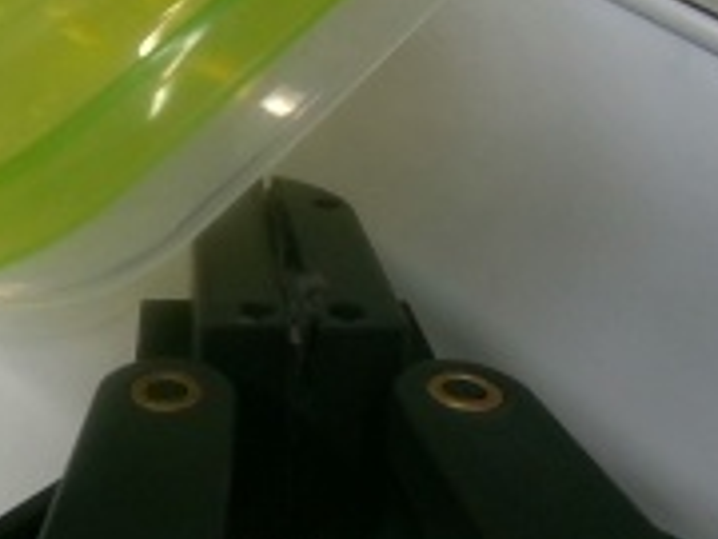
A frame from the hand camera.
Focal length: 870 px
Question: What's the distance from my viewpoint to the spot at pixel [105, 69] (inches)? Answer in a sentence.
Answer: The spot at pixel [105, 69] is at a depth of 5.0 in.

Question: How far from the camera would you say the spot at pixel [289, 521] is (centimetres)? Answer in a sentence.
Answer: The estimated depth of the spot at pixel [289, 521] from the camera is 8.2 cm.

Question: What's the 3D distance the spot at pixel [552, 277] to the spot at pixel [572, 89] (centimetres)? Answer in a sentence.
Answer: The vector from the spot at pixel [552, 277] to the spot at pixel [572, 89] has a length of 3.1 cm.

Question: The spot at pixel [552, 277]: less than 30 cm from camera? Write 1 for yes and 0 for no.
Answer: 1

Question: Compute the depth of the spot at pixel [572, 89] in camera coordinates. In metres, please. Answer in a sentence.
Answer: Seen from the camera, the spot at pixel [572, 89] lies at a depth of 0.139 m.

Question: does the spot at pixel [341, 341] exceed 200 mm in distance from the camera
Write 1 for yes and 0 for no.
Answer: 0

